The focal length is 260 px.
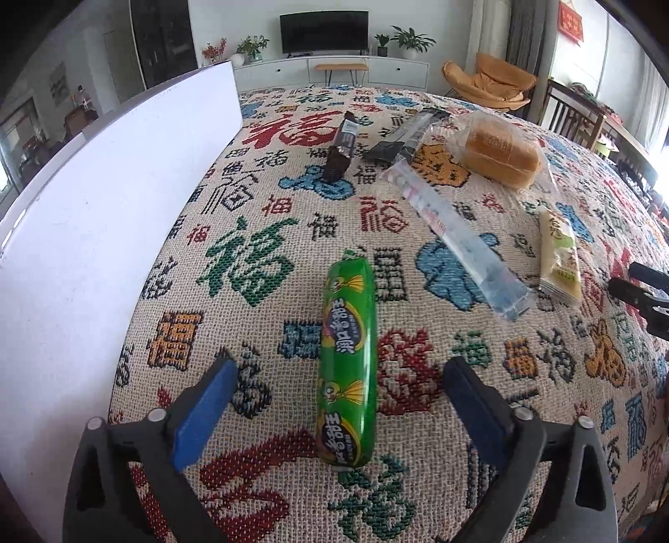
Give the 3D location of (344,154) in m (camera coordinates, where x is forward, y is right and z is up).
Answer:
(0.180, 0.005, 0.103)

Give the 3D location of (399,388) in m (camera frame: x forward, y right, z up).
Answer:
(0.107, 0.027, -0.045)

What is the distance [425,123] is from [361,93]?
8.09 inches

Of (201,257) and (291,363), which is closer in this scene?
(291,363)

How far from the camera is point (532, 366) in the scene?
10.6 centimetres

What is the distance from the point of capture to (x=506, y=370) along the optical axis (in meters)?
0.108

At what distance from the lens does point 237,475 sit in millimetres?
83

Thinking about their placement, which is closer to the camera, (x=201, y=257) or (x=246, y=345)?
(x=246, y=345)

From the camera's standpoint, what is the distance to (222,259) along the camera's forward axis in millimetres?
150

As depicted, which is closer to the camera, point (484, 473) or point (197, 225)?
point (484, 473)

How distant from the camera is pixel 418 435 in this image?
0.311 feet

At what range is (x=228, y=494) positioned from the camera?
0.078 metres

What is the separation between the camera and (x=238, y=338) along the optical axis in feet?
0.395

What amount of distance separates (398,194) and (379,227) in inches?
1.74

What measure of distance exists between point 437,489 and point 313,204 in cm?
18.4

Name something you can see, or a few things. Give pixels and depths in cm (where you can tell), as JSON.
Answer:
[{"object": "long clear plastic sleeve", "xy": [453, 235]}, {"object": "bagged bread loaf", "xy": [497, 152], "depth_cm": 17.2}, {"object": "black packet", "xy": [403, 136], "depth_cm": 21.9}, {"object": "pale yellow wrapped cake", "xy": [558, 255], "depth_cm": 13.1}, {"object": "dark chocolate bar", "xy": [342, 146], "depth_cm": 18.8}, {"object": "white board", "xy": [104, 217]}]

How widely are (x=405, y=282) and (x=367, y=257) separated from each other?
1.06 inches

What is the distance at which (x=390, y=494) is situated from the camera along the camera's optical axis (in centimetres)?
8.0
